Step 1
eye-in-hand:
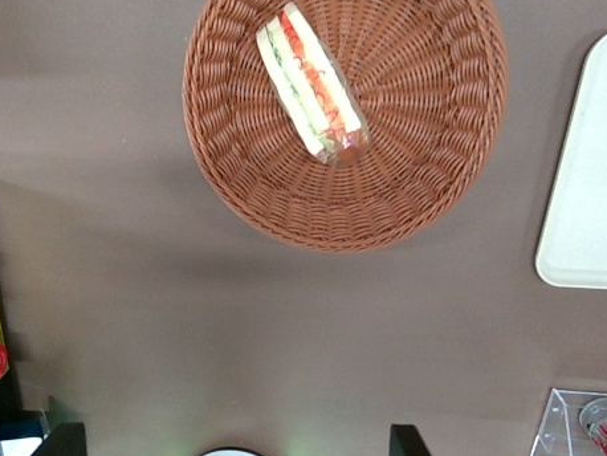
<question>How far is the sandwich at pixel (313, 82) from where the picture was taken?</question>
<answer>43.0 centimeters</answer>
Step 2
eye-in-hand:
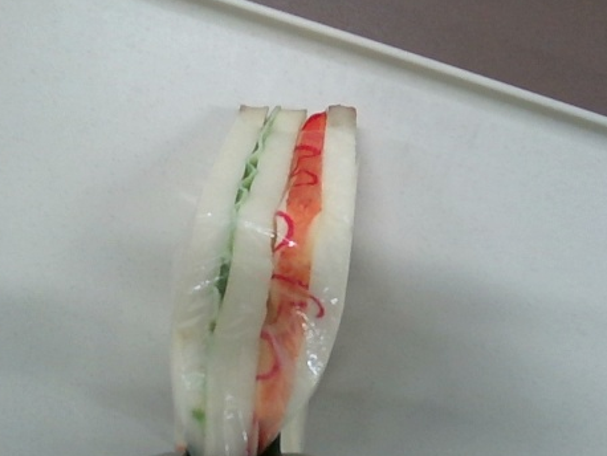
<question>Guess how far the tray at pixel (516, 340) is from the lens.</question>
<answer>23.2 centimeters</answer>
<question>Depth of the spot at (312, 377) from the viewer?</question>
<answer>12.6 centimeters</answer>
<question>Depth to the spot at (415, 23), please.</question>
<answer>21.5 centimeters</answer>
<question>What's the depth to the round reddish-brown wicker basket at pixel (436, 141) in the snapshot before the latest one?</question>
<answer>52.9 centimeters</answer>
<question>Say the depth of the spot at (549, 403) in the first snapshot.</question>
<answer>64.7 centimeters</answer>
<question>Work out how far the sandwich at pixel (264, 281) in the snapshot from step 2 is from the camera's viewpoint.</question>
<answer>13.1 centimeters</answer>
